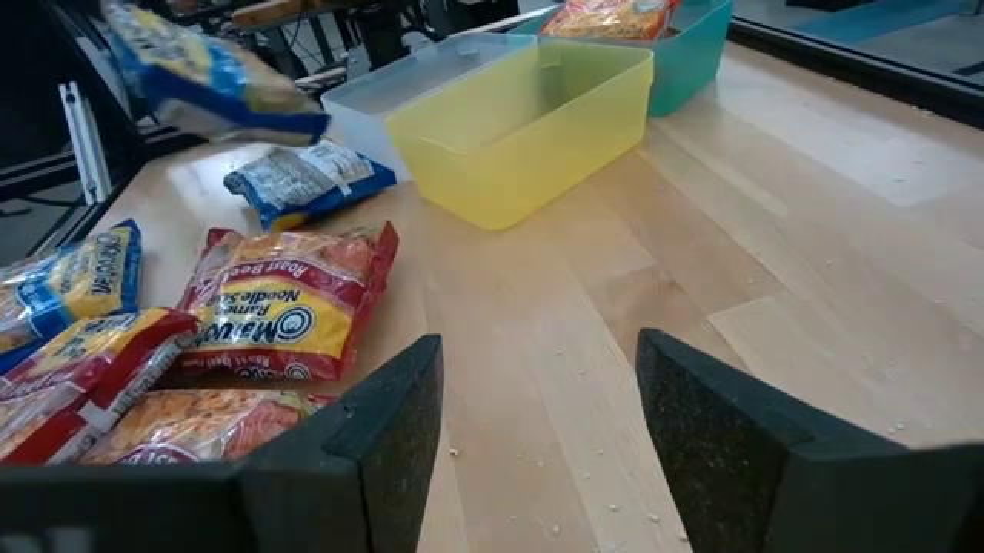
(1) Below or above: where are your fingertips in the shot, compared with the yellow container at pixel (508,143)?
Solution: Below
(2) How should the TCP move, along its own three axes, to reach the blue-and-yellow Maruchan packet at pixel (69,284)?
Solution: Left by 31.4 cm, then down by 7.5 cm, then forward by 23.4 cm
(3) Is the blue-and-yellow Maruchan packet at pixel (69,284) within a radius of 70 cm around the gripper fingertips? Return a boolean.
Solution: True
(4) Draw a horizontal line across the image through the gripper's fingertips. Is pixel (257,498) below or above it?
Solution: Below
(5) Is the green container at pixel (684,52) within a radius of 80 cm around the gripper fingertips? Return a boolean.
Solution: True
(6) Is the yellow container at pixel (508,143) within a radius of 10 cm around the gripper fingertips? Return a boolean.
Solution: False
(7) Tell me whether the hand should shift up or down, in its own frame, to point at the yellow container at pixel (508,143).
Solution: Up
